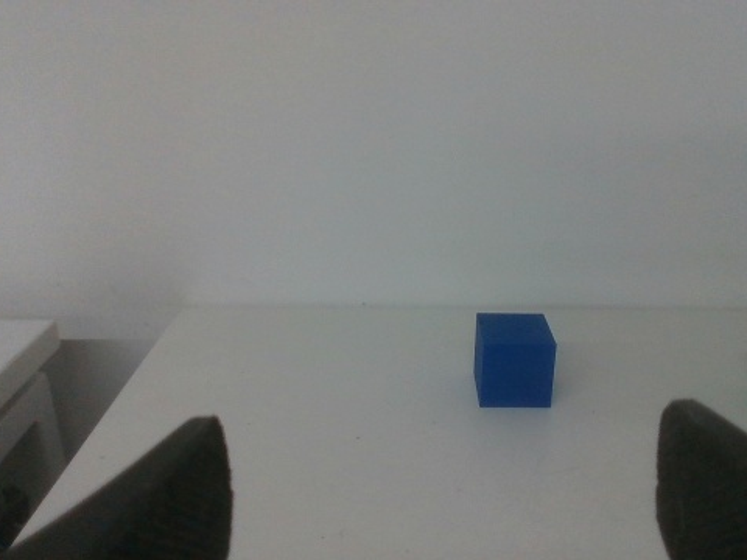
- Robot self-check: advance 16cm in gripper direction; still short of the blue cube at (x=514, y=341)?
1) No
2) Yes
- 2
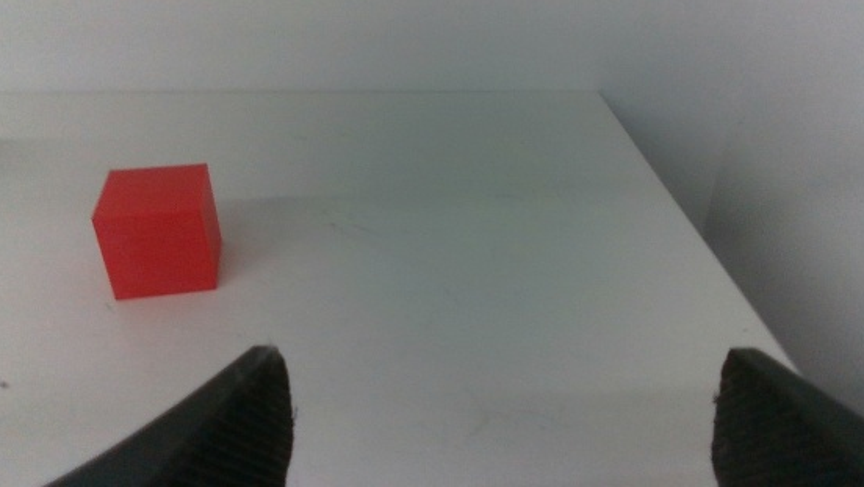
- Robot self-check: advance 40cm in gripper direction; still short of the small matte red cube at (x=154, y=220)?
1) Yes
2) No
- 2
